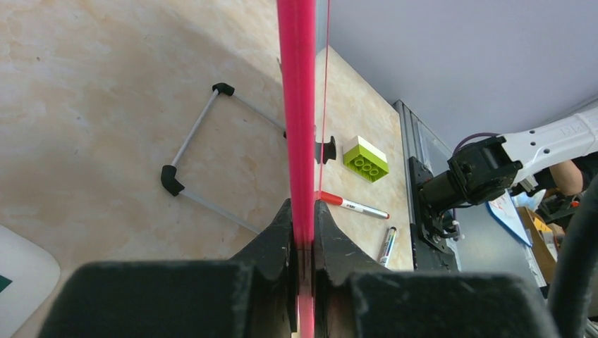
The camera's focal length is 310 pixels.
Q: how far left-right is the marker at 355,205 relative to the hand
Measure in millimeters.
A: right 66 millimeters
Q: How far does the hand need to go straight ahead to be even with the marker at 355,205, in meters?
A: 0.135 meters
